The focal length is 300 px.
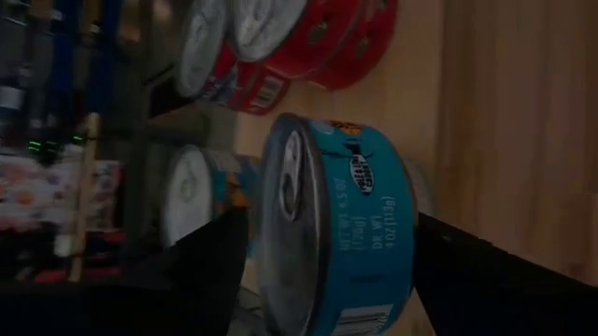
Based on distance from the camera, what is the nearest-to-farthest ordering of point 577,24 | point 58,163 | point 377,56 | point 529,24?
point 377,56 → point 577,24 → point 529,24 → point 58,163

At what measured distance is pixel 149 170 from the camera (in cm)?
227.6

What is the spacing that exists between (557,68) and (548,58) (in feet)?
0.04

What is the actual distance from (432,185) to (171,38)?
11.103 ft

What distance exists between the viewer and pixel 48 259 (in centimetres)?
205.9

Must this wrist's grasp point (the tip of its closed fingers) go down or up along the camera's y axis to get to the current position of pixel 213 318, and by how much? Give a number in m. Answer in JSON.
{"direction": "down", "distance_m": 0.018}

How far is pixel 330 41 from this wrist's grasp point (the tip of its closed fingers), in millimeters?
93

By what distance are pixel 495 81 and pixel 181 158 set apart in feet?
0.89

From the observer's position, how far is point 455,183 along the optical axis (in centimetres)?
27.9

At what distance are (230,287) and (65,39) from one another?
12.323 feet

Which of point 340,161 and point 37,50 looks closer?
point 340,161

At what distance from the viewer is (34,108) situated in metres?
2.74

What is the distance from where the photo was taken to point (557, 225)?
0.729ft

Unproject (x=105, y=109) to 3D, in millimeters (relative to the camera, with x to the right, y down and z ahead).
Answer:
(-2001, -628, 3063)

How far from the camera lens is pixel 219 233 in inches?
3.22

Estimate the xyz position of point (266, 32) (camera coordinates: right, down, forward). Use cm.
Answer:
(-1.7, -6.9, 15.0)

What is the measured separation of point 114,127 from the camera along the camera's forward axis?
2079 millimetres

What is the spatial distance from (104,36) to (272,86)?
3644 mm

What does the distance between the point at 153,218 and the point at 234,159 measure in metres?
2.37

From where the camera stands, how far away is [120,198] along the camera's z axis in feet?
7.39

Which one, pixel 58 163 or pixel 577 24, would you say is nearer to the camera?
pixel 577 24

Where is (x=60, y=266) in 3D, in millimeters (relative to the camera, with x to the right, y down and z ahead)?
(-1565, 621, 1945)

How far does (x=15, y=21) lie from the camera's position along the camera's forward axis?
2633 mm

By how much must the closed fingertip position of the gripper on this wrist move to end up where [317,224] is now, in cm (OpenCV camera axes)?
(-0.6, -0.4, -2.3)

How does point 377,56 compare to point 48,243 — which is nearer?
point 377,56

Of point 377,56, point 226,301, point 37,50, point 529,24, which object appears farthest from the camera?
point 37,50

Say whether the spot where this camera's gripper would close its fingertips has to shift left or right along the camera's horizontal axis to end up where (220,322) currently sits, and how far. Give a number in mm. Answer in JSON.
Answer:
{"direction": "left", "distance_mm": 31}
